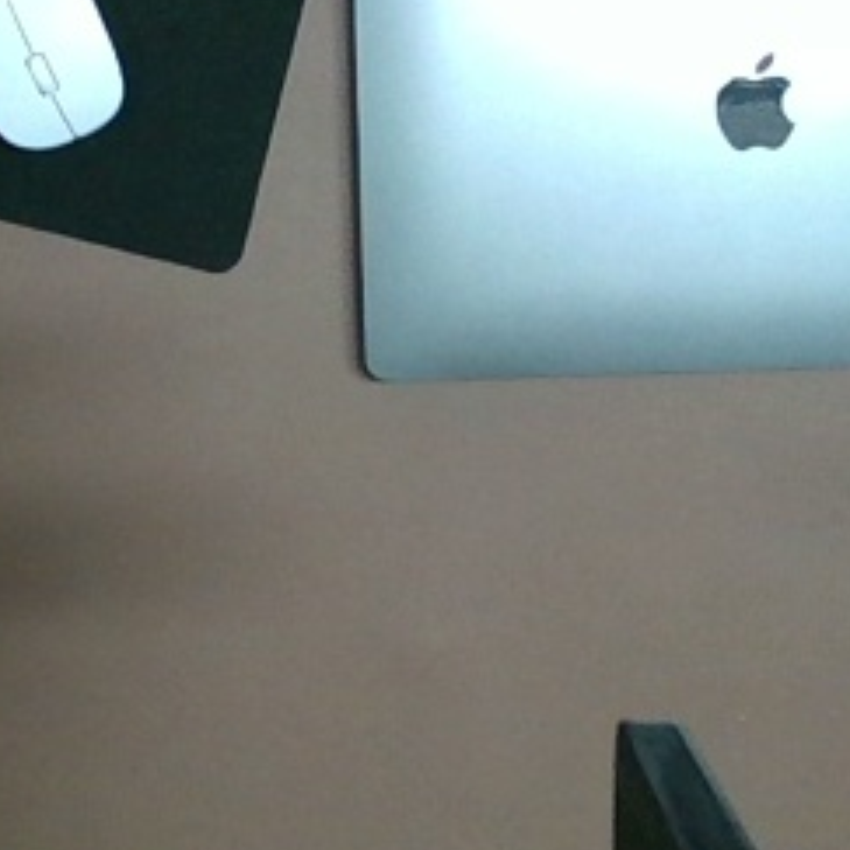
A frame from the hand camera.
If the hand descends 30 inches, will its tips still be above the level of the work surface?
Nope
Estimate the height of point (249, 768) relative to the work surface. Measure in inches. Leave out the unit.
0.0
